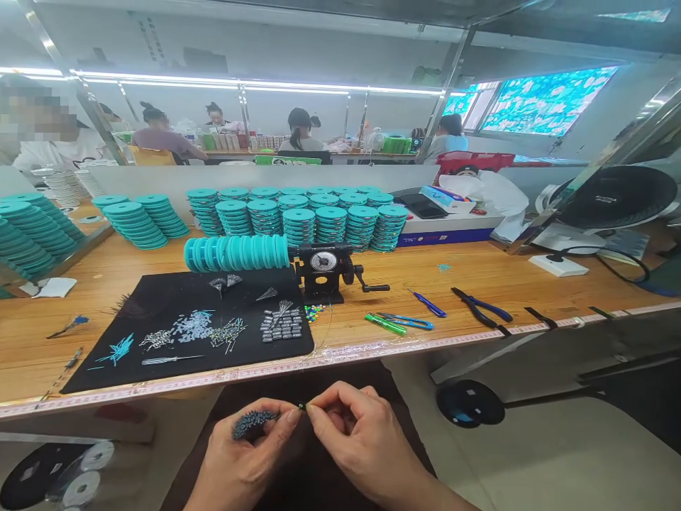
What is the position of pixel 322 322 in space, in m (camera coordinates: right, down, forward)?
(-0.036, 0.171, 0.431)

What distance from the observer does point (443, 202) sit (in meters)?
0.694

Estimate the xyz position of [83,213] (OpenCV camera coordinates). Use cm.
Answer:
(-96.3, -20.7, 72.9)

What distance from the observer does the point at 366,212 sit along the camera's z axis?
59.0 centimetres

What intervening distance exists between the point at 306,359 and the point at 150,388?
0.229m

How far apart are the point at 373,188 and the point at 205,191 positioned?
511 millimetres

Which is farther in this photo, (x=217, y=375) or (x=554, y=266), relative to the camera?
(x=554, y=266)

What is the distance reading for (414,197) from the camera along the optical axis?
47.43 inches

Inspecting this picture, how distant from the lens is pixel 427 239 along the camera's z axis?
2.409 ft

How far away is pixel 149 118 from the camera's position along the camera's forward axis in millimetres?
1460

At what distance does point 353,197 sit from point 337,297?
37.2 cm

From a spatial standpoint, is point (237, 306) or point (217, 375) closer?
point (217, 375)

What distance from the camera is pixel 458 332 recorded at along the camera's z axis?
45.9 cm

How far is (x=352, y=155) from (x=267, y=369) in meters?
2.714

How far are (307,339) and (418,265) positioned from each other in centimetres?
40.2

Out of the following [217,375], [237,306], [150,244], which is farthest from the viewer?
[150,244]

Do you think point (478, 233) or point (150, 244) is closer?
point (150, 244)

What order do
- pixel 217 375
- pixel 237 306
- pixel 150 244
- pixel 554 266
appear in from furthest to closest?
pixel 554 266
pixel 150 244
pixel 237 306
pixel 217 375

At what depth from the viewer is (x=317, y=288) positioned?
488mm

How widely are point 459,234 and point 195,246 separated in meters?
0.745

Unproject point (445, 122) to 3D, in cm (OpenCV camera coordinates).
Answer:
(102.9, -175.4, 229.2)

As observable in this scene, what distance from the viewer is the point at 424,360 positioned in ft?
3.533

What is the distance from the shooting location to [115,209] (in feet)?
1.608
